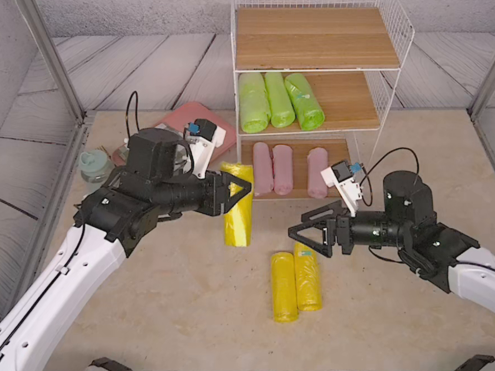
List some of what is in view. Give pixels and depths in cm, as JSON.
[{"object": "bright green bag roll", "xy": [310, 116], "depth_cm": 83.8}, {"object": "green bag roll", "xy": [282, 114], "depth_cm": 83.9}, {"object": "yellow bag roll", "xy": [284, 285], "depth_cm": 85.6}]
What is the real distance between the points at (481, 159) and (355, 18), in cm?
57.4
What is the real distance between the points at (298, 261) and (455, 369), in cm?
33.7
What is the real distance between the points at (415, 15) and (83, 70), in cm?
89.1
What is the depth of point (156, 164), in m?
0.567
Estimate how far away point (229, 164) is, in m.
0.700
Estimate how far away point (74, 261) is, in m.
0.471
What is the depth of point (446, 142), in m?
1.185
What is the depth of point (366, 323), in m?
0.853
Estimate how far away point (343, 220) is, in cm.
66.6
